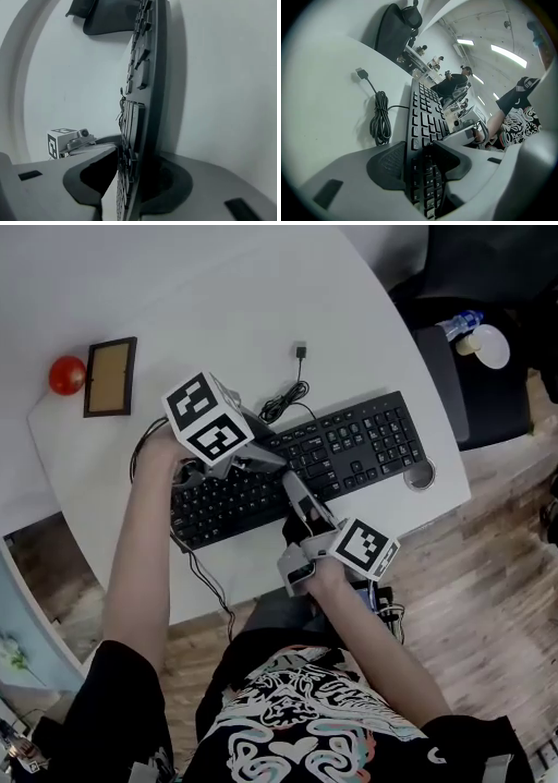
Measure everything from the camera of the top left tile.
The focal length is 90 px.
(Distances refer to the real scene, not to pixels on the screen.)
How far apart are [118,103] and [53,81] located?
40.0 centimetres

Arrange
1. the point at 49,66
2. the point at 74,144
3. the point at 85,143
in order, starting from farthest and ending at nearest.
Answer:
the point at 49,66 > the point at 85,143 > the point at 74,144

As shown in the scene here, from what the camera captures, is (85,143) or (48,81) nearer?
(85,143)

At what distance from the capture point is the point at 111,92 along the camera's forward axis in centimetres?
48.7

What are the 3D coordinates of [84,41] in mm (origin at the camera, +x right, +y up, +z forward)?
(-315, 419, 388)

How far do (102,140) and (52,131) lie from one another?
0.394ft

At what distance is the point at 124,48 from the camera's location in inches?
19.26

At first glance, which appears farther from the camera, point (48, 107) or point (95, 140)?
point (48, 107)

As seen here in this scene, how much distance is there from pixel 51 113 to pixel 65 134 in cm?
39.6

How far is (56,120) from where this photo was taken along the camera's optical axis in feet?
1.246

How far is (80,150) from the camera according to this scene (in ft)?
0.464

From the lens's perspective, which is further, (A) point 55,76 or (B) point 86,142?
(A) point 55,76

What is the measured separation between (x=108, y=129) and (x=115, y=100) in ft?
0.563

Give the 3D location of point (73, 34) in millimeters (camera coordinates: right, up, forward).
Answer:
(-391, 473, 351)

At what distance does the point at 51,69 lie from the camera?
0.337m

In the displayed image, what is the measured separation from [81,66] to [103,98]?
0.232 metres

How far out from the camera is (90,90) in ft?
1.446

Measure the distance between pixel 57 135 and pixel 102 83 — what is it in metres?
0.393

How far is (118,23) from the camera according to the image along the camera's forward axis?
37.1 centimetres

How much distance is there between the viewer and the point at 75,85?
0.405m

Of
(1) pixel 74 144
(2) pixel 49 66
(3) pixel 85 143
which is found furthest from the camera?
(2) pixel 49 66

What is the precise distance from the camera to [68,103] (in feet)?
1.316

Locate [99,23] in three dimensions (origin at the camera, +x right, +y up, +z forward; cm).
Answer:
(-21.2, 50.6, 34.9)
